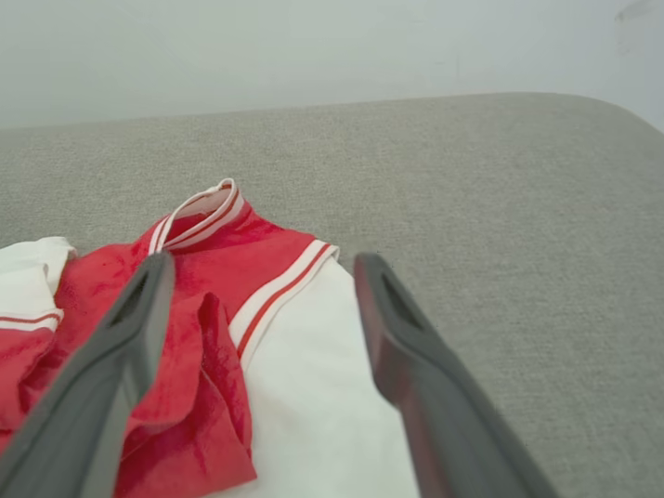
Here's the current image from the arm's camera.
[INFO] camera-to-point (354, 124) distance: 401 millimetres
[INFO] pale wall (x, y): (222, 5)
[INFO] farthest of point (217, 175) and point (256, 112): Point (256, 112)
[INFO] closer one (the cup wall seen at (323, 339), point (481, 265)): No cup wall in view
